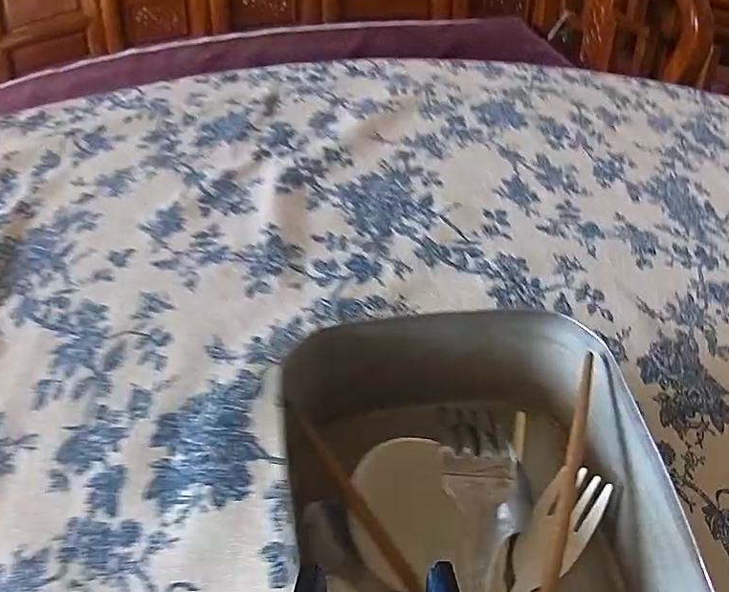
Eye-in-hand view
Is the separation between the surface at (x=563, y=417) and the camera under 500 millimeters?
A: Yes
B: No
Answer: A
Can you tell how far the surface at (x=594, y=171) is from the camera?
A: 211 millimeters
B: 104 millimeters
C: 428 millimeters
D: 51 millimeters
Answer: C
Depth estimate for the surface at (x=53, y=425), please.
A: 370 millimeters
B: 243 millimeters
Answer: B
Report the depth value at the surface at (x=276, y=61).
A: 919 millimeters
B: 531 millimeters
Answer: A
Distance, the surface at (x=53, y=425) to the surface at (x=685, y=392)?
A: 1004 millimeters
B: 307 millimeters
C: 555 millimeters
Answer: B
